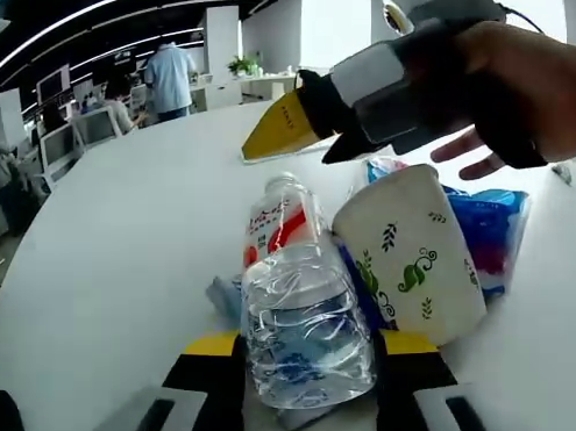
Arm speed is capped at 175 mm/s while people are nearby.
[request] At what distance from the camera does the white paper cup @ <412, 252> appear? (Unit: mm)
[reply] 94 mm
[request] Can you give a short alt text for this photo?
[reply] A clear bottle, a leaf-patterned cup and blue packets sit between yellow-tipped grippers in an office.
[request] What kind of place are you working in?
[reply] An open-plan office
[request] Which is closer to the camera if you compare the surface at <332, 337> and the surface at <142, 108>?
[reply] The surface at <332, 337>
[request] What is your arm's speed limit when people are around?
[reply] 175 mm/s
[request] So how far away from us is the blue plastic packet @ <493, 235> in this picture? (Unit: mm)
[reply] 115 mm
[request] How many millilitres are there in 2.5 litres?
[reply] 2500 millilitres
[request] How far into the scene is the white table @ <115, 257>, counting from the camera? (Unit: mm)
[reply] 201 mm
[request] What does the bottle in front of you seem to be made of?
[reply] Clear plastic
